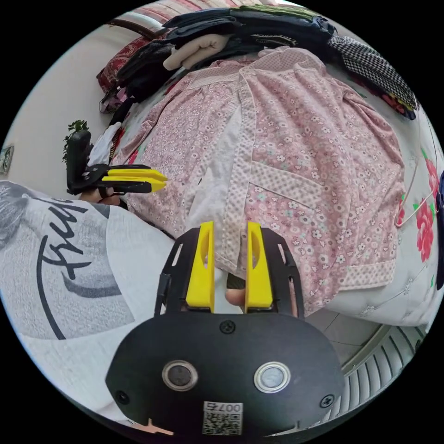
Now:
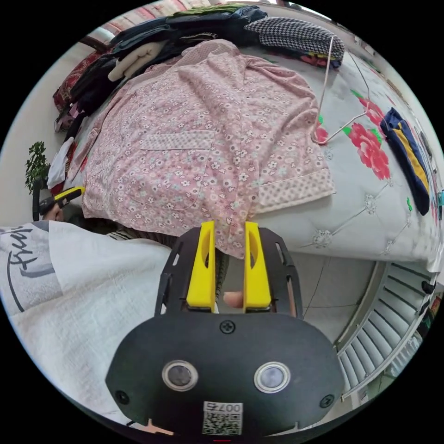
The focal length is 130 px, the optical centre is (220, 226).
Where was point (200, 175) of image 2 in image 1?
[299, 239]
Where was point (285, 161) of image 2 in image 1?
[371, 245]
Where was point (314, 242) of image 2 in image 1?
[360, 313]
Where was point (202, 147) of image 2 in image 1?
[307, 204]
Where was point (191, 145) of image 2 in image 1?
[294, 195]
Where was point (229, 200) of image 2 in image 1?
[320, 276]
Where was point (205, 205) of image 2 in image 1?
hidden
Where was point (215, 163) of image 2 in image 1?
[317, 232]
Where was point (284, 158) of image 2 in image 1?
[371, 241]
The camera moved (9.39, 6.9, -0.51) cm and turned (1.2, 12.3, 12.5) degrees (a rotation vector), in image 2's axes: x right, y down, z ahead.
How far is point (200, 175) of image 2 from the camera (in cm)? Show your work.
Same point in image 1: (299, 239)
Lens distortion: too large to triangulate
Depth ≈ 16.5 cm
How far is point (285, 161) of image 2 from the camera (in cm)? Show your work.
Same point in image 1: (371, 245)
Lens distortion: too large to triangulate
Depth ≈ 14.1 cm
